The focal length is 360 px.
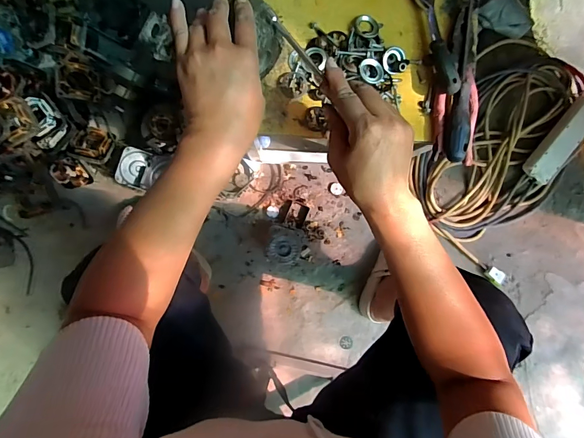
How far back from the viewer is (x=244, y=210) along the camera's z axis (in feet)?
2.931

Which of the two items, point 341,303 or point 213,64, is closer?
point 213,64

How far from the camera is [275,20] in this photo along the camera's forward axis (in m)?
0.376

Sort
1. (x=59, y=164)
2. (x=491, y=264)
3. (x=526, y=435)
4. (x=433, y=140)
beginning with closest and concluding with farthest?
(x=526, y=435), (x=433, y=140), (x=59, y=164), (x=491, y=264)

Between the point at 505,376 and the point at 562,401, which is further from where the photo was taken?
the point at 562,401

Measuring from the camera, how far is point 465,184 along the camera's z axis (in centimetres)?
90.2

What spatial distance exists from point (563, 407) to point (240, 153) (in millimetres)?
1080

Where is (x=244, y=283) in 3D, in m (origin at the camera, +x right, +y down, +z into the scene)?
(-0.114, 0.156, 0.892)

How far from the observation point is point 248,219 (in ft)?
2.935

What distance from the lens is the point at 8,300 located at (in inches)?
33.69

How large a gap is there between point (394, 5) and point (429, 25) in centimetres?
5.1

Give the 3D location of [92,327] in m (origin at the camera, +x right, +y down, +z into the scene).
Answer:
(-0.158, 0.086, 0.297)

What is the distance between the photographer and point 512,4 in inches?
31.34

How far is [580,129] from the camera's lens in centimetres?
85.3

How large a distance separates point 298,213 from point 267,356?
0.348 meters

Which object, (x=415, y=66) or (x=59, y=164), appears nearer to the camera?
(x=415, y=66)

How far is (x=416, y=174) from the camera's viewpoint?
88.5 cm

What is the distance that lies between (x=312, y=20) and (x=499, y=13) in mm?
607

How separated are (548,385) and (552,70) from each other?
800 millimetres

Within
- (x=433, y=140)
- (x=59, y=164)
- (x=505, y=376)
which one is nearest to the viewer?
(x=505, y=376)

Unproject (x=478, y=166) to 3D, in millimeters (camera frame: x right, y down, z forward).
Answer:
(467, -131, 890)

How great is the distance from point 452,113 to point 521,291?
694 mm

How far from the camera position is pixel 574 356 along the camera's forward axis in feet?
2.954
